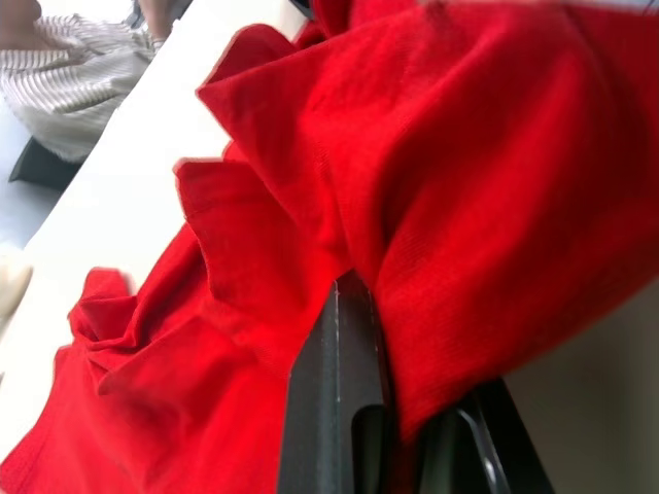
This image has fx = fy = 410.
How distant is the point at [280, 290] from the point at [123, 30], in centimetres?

135.1 centimetres

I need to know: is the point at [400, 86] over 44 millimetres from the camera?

Yes

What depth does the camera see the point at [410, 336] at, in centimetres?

6.1 centimetres

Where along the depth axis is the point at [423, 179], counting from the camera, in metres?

0.064 metres

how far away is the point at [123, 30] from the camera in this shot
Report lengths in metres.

1.153 metres

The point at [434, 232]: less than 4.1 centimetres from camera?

No

